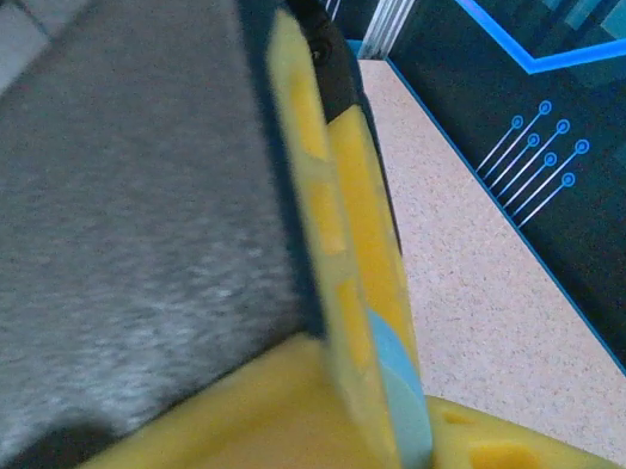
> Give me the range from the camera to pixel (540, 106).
approx. 24.8 inches
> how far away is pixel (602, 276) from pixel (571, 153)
approx. 6.2 inches
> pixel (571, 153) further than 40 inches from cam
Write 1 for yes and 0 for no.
0
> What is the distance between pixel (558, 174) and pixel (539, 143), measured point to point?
approx. 2.0 inches
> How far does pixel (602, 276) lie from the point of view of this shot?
approx. 22.9 inches
